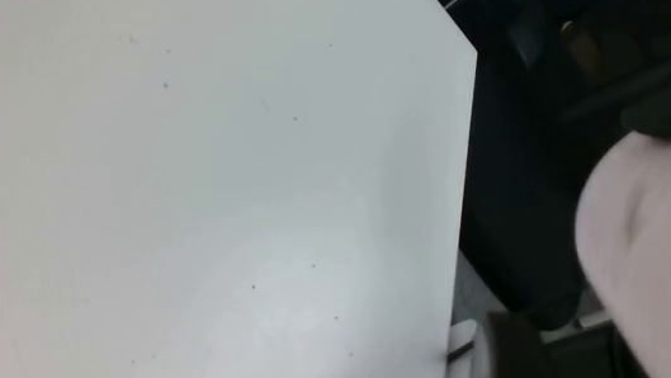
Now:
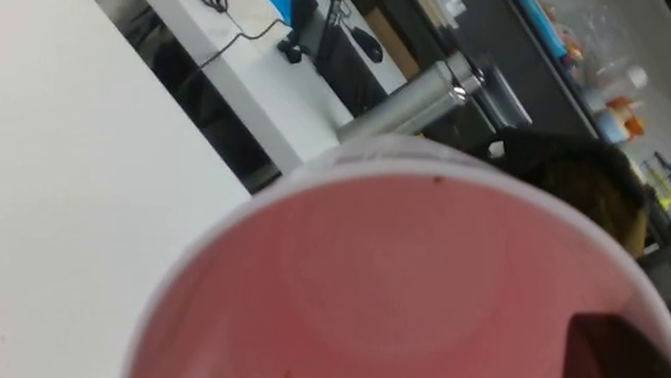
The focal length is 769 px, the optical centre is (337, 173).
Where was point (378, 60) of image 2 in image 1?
out of view
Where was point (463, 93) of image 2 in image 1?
out of view
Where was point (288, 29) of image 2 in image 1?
out of view
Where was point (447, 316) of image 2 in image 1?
out of view
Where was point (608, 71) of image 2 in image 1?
out of view
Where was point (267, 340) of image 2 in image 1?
out of view
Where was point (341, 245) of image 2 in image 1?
out of view
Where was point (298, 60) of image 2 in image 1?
out of view
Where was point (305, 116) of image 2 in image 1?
out of view
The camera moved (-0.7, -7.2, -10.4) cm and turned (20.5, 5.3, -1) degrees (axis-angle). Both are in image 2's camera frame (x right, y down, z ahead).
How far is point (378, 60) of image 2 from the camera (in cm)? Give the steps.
Match in image 1: out of view, so can't triangulate
Estimated depth ≈ 189.9 cm
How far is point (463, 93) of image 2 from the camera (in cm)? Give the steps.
Match in image 1: out of view, so can't triangulate
Estimated depth ≈ 115.6 cm
